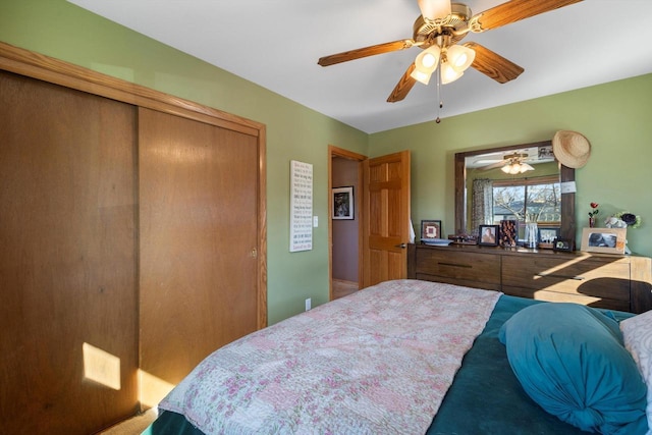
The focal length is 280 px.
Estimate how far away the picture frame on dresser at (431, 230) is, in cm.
334.6
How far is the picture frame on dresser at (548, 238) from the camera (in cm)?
268.2
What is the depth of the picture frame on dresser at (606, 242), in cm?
230.3
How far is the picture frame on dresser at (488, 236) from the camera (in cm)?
291.2
